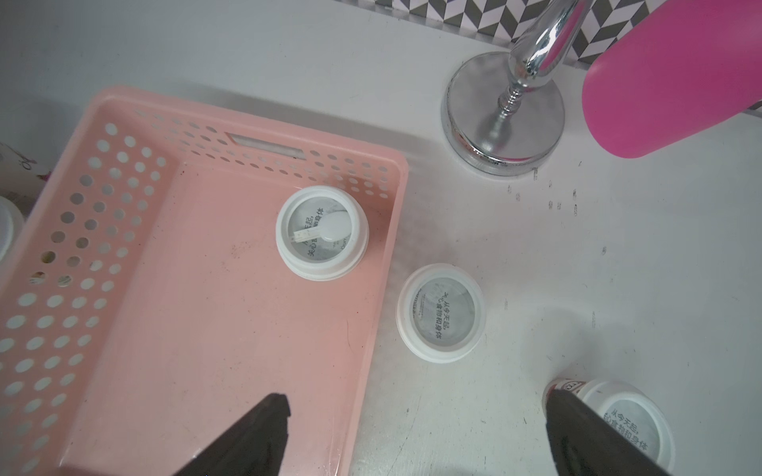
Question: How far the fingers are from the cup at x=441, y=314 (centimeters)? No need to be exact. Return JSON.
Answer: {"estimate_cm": 12}

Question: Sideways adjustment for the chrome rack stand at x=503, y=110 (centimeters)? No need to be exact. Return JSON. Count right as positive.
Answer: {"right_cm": 12}

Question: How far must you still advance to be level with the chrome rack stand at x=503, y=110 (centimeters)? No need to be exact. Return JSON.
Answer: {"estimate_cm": 29}

